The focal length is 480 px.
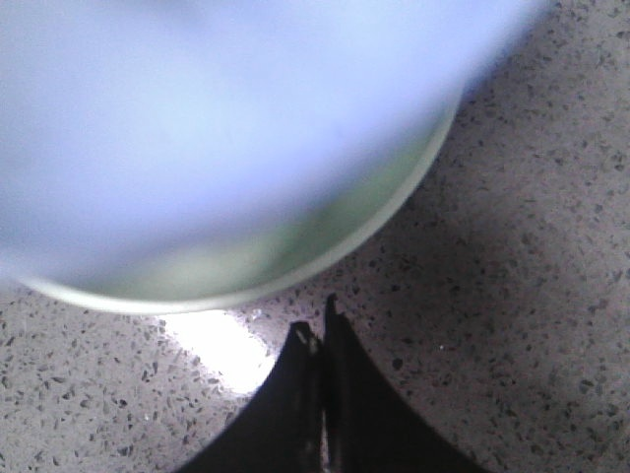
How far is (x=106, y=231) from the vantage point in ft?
0.38

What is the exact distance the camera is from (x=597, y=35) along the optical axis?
0.17 m

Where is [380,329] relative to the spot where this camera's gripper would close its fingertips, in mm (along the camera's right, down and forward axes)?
(19, 1, 36)

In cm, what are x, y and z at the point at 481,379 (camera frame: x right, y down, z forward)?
(5.2, 4.7, 14.9)

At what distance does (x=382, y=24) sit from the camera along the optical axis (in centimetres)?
13.0

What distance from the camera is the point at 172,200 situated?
0.421 ft

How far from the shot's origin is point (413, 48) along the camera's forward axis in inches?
4.83

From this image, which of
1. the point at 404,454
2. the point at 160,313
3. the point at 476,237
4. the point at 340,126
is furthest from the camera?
the point at 476,237

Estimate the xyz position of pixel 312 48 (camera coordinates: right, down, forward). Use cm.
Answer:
(0.0, -5.2, 14.4)

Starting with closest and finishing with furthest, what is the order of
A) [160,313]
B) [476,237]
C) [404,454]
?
[404,454]
[160,313]
[476,237]

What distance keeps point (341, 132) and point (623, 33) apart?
11.3cm

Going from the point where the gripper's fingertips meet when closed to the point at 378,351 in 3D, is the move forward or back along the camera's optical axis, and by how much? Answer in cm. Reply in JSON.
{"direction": "forward", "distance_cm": 3.5}

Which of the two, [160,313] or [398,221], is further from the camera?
[398,221]

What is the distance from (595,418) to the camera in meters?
0.15

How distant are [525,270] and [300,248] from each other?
76 mm

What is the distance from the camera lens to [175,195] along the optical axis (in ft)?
0.43

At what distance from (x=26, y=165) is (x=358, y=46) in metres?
0.09

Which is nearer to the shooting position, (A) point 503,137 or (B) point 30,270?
(B) point 30,270

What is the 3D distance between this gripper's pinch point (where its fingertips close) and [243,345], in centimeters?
4.5

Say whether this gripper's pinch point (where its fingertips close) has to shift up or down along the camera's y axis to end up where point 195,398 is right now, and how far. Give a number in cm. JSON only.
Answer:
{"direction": "down", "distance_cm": 2.2}

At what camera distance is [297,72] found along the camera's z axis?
0.14 m

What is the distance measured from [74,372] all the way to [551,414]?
0.483ft

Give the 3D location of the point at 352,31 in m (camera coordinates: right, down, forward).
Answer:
(0.011, -0.054, 0.136)

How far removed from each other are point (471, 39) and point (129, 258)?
105 mm

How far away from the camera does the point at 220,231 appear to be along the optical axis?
0.430 feet

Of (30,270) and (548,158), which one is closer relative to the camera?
(30,270)

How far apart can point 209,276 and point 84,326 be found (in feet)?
0.20
